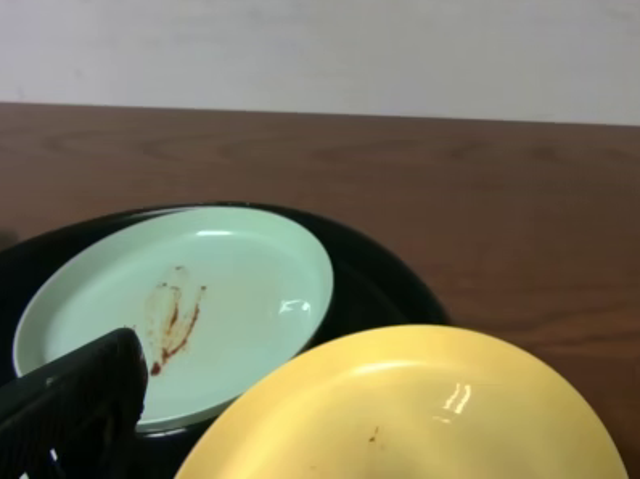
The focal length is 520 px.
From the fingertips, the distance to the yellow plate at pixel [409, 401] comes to 0.176 metres.
